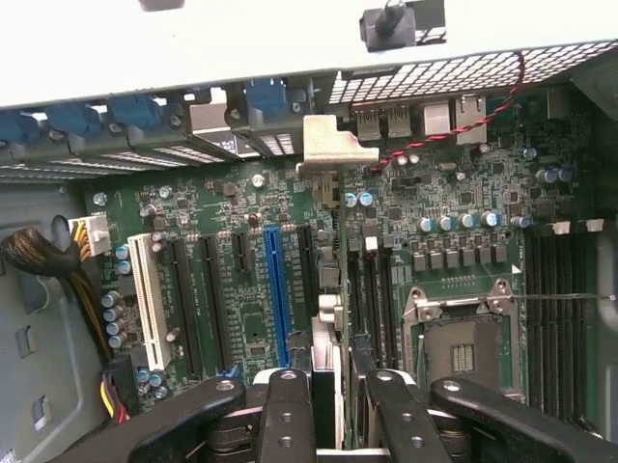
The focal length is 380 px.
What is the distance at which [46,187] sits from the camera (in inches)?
8.46

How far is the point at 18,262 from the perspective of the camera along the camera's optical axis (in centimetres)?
17.3

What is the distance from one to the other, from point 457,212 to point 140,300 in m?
0.204

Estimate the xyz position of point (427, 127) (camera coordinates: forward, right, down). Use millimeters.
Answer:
(206, 65, -59)

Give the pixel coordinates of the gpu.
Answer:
(328, 288)

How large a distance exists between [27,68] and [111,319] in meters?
0.189

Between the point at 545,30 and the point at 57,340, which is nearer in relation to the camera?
the point at 545,30

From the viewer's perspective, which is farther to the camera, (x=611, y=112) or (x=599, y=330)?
(x=599, y=330)

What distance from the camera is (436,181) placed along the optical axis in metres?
0.238

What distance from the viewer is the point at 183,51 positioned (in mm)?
85

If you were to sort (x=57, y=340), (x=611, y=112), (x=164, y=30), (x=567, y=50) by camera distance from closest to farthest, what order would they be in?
(x=164, y=30) → (x=567, y=50) → (x=611, y=112) → (x=57, y=340)

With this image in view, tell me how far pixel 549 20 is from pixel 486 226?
0.563 ft

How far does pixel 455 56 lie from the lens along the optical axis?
88 mm

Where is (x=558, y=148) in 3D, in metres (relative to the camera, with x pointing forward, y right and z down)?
(0.236, 0.158, -0.056)

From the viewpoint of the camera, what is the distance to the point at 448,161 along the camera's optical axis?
237mm

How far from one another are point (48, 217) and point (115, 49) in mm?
169

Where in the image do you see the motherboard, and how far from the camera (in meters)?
(454, 193), 0.239 meters

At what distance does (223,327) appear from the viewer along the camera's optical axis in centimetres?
23.9

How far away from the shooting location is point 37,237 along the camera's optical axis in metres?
0.178
